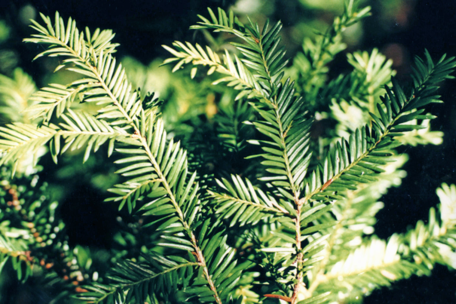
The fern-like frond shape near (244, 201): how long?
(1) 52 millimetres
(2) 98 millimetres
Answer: 1
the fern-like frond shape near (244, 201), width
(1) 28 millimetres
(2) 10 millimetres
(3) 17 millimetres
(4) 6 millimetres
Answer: 1
